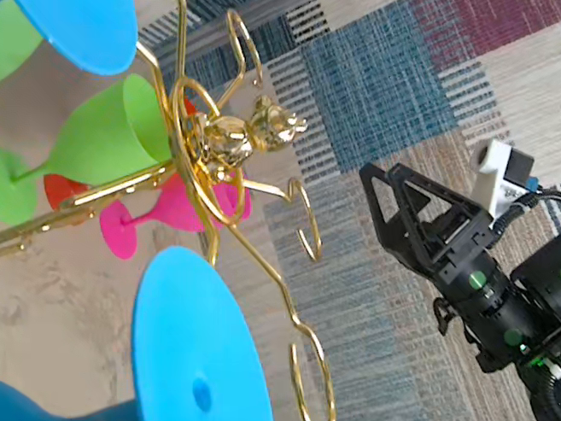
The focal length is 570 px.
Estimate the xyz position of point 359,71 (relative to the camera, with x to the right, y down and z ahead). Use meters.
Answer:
(0.125, -0.216, 0.923)

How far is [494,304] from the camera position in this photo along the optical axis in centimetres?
55.1

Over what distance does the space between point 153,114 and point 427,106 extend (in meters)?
0.494

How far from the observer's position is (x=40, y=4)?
5.53 inches

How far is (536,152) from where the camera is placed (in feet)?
2.761

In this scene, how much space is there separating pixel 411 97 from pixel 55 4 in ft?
2.631

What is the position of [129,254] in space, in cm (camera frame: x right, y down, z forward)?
(-19.2, 4.7, 71.9)

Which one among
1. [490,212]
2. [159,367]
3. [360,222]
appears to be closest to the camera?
[159,367]

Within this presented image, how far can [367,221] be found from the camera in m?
0.917

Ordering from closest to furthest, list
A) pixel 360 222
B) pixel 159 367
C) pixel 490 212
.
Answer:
pixel 159 367, pixel 490 212, pixel 360 222

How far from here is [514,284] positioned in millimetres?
568

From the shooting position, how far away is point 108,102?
0.480m

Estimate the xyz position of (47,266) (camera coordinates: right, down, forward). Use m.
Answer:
(-0.237, 0.050, 0.575)

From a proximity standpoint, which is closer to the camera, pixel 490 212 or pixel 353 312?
pixel 490 212

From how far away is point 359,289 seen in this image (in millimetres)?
919

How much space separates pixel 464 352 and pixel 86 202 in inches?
28.94

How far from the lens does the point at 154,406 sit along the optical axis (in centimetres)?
13.8

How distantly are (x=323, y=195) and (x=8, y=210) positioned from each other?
20.39 inches

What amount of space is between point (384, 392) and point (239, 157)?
0.721 m

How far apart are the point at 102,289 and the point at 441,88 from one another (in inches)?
22.36

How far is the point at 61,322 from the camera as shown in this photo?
0.574 meters
